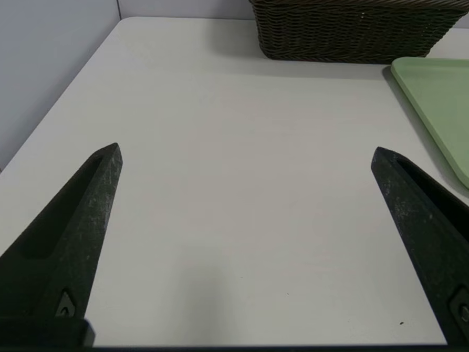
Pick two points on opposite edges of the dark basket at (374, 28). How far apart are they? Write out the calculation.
Real size ≈ 24.9 cm
Edge pixels: (256, 18), (459, 18)
Size in the image = 459 − 256 = 203 px
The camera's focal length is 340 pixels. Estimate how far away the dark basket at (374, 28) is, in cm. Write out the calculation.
Depth = focal length × real size / size in the image = 340 × 24.9 / 203 = 41.7 cm
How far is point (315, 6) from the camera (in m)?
0.407
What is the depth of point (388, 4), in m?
0.395
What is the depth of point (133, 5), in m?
0.611
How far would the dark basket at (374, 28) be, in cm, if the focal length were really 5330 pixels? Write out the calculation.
Depth = focal length × real size / size in the image = 5330 × 24.9 / 203 = 653.8 cm
